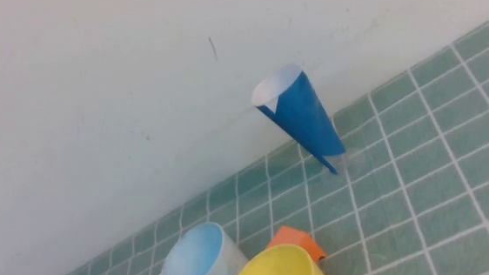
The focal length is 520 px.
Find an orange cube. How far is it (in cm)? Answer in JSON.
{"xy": [286, 235], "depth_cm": 49.7}
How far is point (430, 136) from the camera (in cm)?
51.0
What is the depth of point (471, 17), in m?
0.57
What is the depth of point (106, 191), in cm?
74.5
